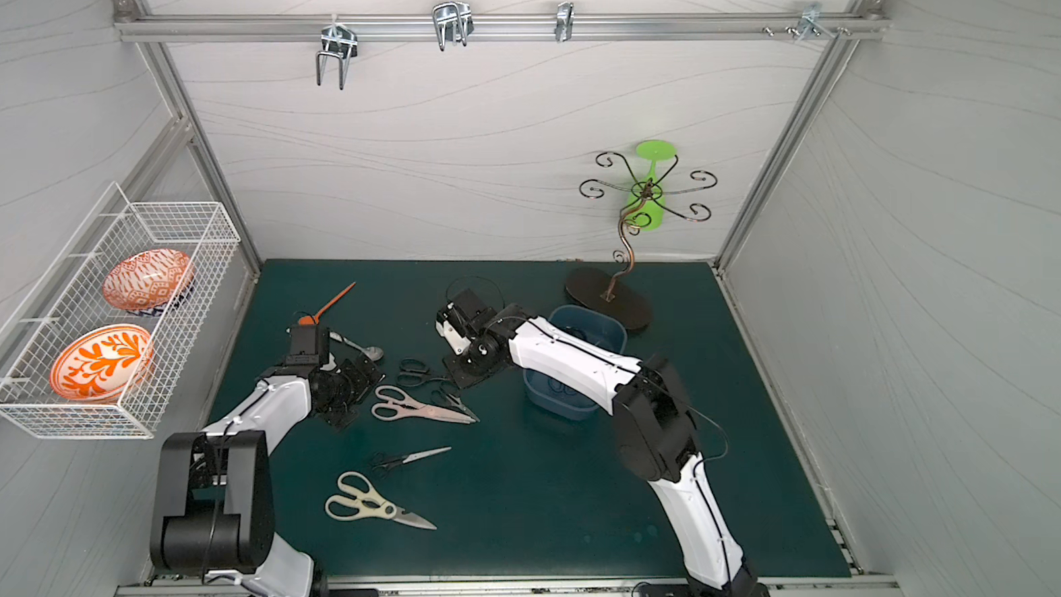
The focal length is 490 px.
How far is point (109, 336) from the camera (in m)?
0.65
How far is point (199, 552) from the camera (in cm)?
44.6
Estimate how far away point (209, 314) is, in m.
0.73
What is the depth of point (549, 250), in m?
1.25
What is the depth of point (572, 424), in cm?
96.2
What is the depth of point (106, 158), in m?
0.77
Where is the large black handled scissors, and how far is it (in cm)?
(418, 374), 102.9 cm
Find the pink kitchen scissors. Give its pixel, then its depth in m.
(392, 403), 0.984 m
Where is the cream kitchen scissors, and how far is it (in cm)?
(360, 498), 86.3 cm
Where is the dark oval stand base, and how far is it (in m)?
(627, 305), 1.128 m
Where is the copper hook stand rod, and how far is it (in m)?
(646, 193), 0.916 m
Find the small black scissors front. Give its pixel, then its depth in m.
(382, 464), 0.905 m
